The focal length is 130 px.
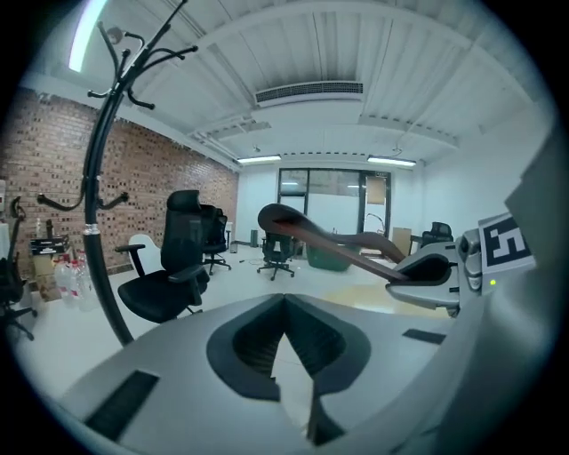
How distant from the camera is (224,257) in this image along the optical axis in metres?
4.807

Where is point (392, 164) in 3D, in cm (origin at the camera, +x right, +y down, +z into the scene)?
(495.8, -269.0, 505.2)

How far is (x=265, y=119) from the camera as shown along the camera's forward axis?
297.4 cm

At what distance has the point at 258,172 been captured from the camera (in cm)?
692.3

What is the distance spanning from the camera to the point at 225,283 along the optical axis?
293.7 centimetres

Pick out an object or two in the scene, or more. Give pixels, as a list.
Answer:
- stand (93, 239)
- hanger (338, 239)

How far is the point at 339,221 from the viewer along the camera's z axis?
6.291 m

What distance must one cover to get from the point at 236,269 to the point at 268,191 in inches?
168.85

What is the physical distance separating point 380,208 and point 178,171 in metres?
8.459

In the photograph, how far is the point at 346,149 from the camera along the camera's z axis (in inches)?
200.12

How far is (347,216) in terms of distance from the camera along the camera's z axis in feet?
20.297

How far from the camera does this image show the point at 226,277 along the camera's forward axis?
3.271m

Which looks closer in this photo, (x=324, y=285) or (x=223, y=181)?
(x=324, y=285)

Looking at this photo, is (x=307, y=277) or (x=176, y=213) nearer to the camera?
(x=176, y=213)

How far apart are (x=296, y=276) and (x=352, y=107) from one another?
4.487m

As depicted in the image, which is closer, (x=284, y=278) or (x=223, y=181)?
(x=284, y=278)

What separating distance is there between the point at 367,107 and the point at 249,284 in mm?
5471

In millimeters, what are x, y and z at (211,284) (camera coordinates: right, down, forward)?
(-1733, 1454, 2791)
